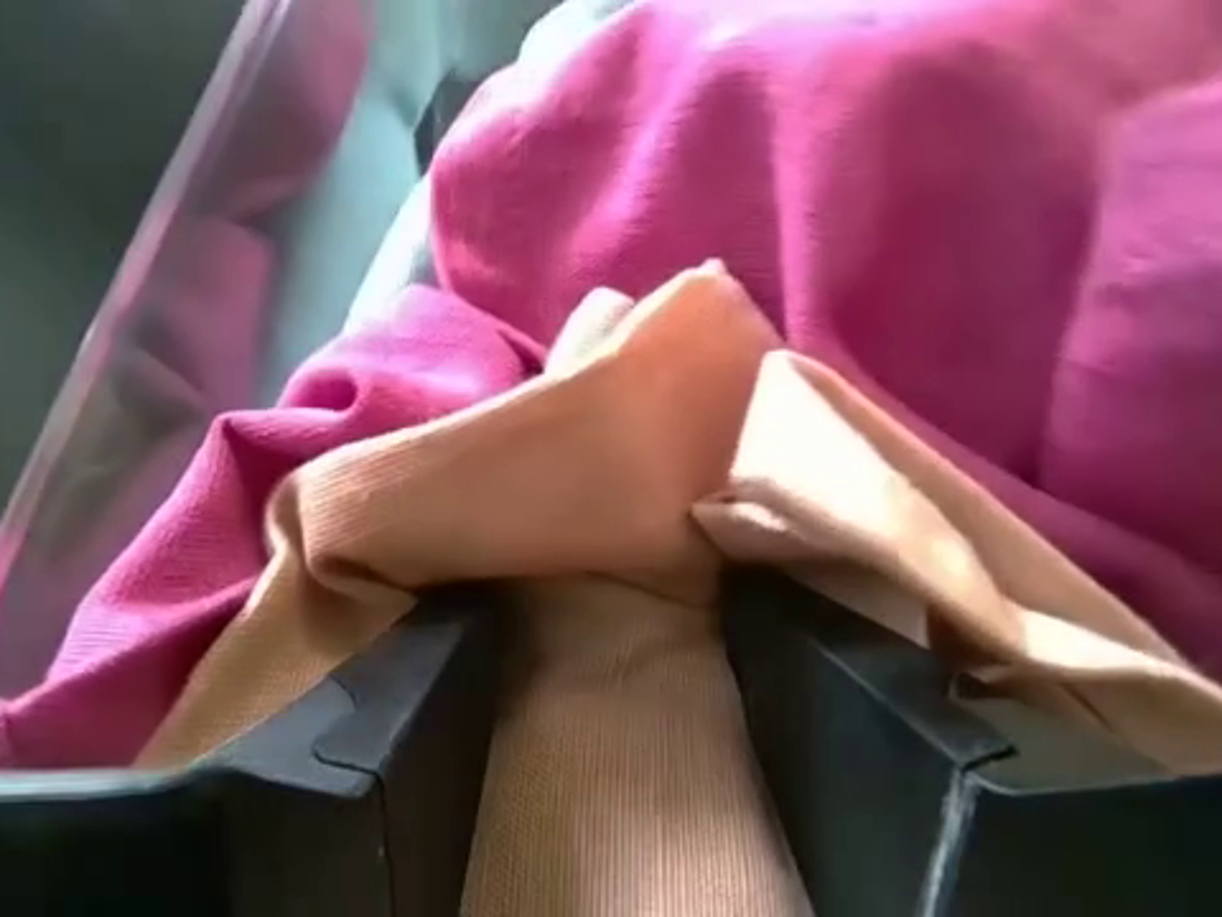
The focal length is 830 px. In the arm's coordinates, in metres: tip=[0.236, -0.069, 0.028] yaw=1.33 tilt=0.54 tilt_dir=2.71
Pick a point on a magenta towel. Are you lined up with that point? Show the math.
Magenta towel: at (938, 230)
Where the gripper would land: (627, 600)
Gap right in the image ≈ 0.037 m
Gap up in the image ≈ 0.046 m
Image right, in the arm's axes = (cos(yaw), sin(yaw)) = (cos(1.33), sin(1.33)) = (0.238, 0.971)
Image up, in the arm's axes = (-sin(yaw), cos(yaw)) = (-0.971, 0.238)
Move = gap right × image right + gap up × image up = 0.037 × (0.238, 0.971) + 0.046 × (-0.971, 0.238) = (-0.036, 0.047) m
New position = tip + move = (0.236, -0.069) + (-0.036, 0.047) = (0.200, -0.022) m
Distance to move = √((-0.036)² + 0.047²) = 0.059 m
Lined up (within 0.02 m)? 0.059 ≥ 0.02, so no
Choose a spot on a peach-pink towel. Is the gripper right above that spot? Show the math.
Peach-pink towel: at (612, 510)
Where the gripper would land: (627, 600)
Gap right in the image ≈ -0.007 m
Gap up in the image ≈ 0.010 m
Image right, in the arm's axes = (cos(yaw), sin(yaw)) = (cos(1.33), sin(1.33)) = (0.238, 0.971)
Image up, in the arm's axes = (-sin(yaw), cos(yaw)) = (-0.971, 0.238)
Move = gap right × image right + gap up × image up = -0.007 × (0.238, 0.971) + 0.010 × (-0.971, 0.238) = (-0.011, -0.004) m
New position = tip + move = (0.236, -0.069) + (-0.011, -0.004) = (0.225, -0.073) m
Distance to move = √((-0.011)² + (-0.004)²) = 0.012 m
Lined up (within 0.02 m)? 0.012 < 0.02, so yes
